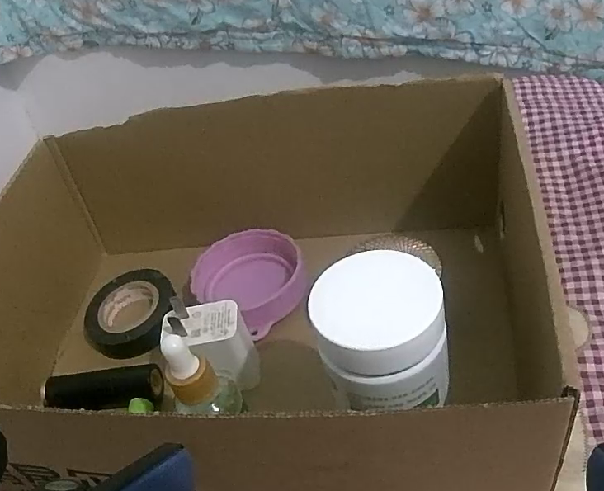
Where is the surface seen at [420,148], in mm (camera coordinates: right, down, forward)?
(70, -59, 366)

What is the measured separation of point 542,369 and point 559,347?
0.125 ft

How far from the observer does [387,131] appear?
36.2 centimetres

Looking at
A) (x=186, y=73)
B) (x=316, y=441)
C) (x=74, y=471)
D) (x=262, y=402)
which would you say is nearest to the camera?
(x=316, y=441)

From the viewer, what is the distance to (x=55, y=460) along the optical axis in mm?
254

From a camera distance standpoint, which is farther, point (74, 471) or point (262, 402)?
point (262, 402)

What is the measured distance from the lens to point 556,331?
7.68 inches

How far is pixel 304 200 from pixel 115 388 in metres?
0.169

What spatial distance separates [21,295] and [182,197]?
0.418 feet

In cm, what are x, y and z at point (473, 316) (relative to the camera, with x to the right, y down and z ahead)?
(9.9, 4.1, 34.7)

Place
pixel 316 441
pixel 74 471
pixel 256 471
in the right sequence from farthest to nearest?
1. pixel 74 471
2. pixel 256 471
3. pixel 316 441

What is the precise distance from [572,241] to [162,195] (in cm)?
27.6

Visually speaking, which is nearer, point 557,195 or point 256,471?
point 256,471

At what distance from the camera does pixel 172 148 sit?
1.286ft

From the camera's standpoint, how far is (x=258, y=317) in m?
0.357

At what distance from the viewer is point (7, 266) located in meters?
0.349

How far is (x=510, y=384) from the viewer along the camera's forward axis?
12.01 inches

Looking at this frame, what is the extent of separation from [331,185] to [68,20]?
853 millimetres

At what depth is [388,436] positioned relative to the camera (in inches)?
7.89

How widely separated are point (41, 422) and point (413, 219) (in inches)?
10.40

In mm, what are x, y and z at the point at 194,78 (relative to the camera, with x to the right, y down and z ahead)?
(-200, -303, 1090)

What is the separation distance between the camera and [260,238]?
15.88 inches
